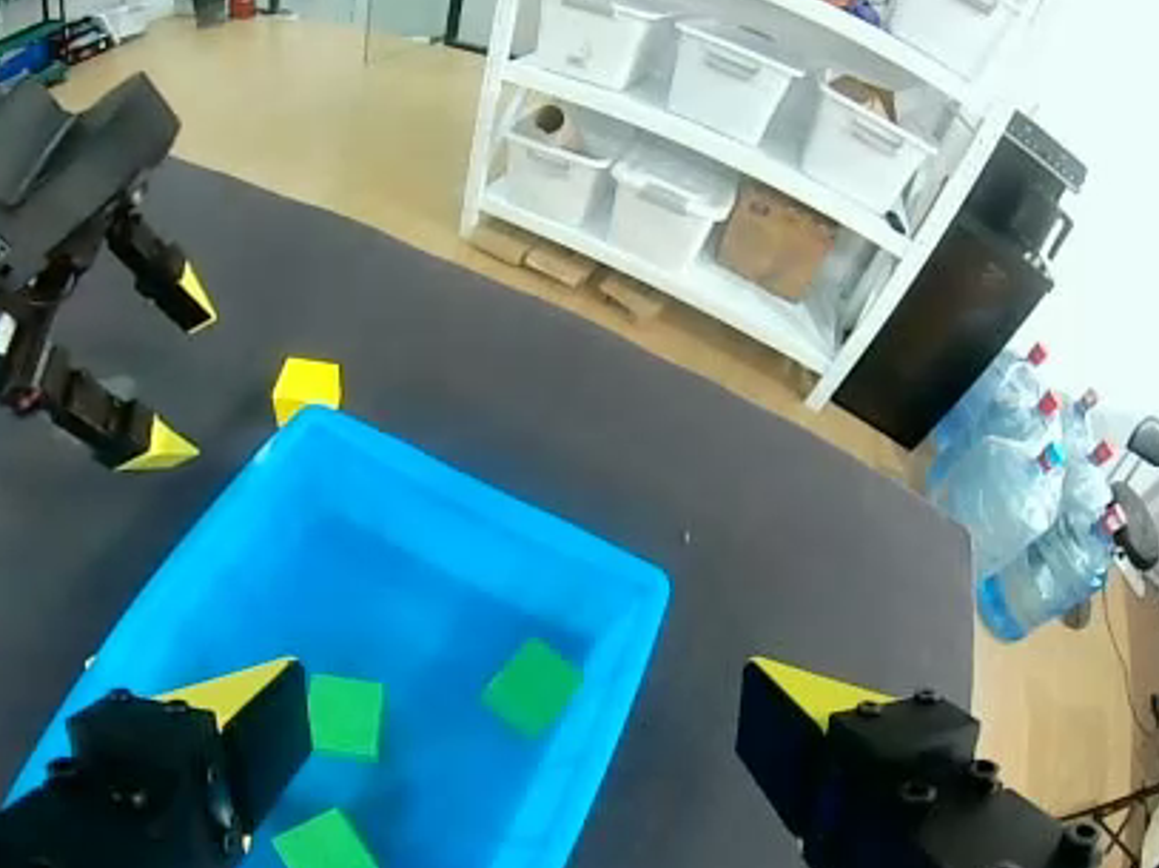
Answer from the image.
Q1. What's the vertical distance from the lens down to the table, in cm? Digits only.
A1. 27

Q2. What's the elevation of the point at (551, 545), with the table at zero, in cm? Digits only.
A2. 7

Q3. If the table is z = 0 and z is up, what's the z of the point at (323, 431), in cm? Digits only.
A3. 7

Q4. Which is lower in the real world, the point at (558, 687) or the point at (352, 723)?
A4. point at (558, 687)

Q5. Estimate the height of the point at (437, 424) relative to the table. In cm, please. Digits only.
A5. 0

